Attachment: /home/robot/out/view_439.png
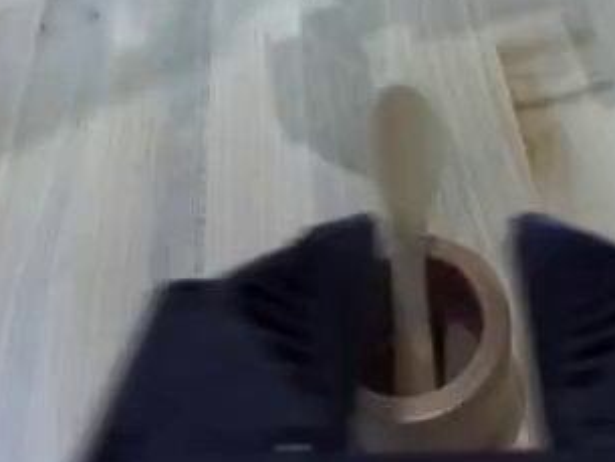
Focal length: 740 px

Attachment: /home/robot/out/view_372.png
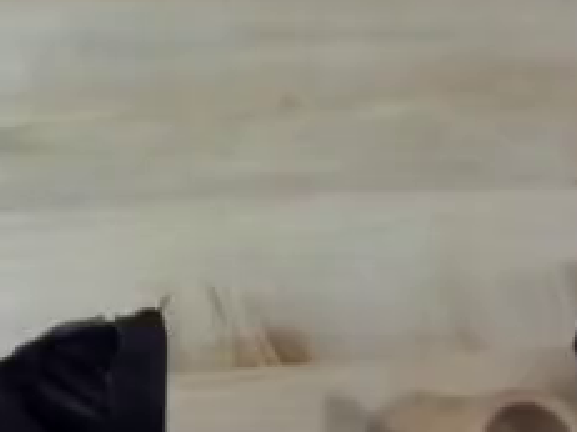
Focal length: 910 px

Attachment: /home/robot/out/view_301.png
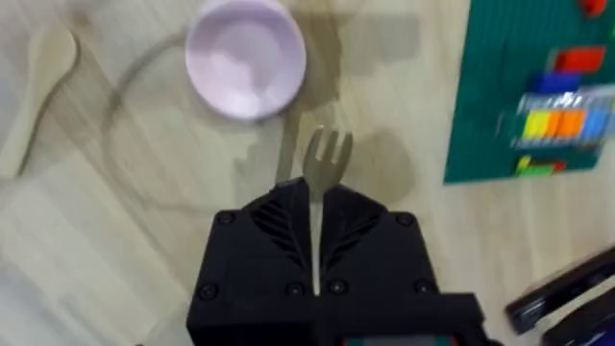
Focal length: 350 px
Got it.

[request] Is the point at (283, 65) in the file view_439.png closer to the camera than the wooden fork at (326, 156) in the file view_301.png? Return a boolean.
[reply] false
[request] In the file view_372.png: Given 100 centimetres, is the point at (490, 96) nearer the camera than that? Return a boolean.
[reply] true
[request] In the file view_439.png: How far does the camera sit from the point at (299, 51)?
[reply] 35.9 centimetres
